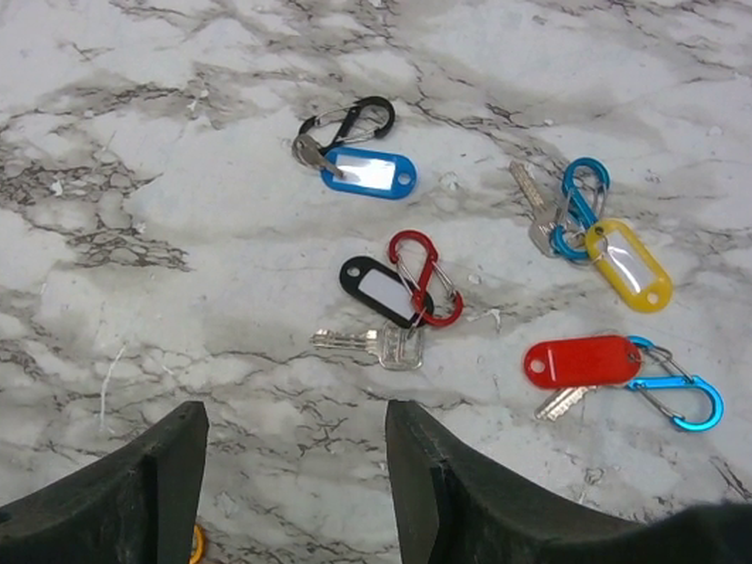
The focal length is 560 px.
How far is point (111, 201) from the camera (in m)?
0.29
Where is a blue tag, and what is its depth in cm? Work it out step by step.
Position in the image: (373, 173)
Edges: (339, 168), (416, 180)
Apparent size = √((416 − 339)² + (180 − 168)²) = 78 px
Actual size ≈ 3.9 cm
Depth = focal length × actual size / apparent size = 560 × 3.9 / 78 = 28.0 cm
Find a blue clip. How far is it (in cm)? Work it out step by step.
Position in the image: (584, 213)
Edges: (574, 219), (593, 159)
Apparent size = √((593 − 574)² + (219 − 159)²) = 63 px
Actual size ≈ 3.1 cm
Depth = focal length × actual size / apparent size = 560 × 3.1 / 63 = 27.6 cm
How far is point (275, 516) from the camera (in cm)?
25.0
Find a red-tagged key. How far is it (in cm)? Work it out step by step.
Position in the image: (599, 360)
Edges: (524, 366), (640, 358)
Apparent size = √((640 − 524)² + (366 − 358)²) = 116 px
Actual size ≈ 4.9 cm
Depth = focal length × actual size / apparent size = 560 × 4.9 / 116 = 23.7 cm
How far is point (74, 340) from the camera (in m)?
0.28
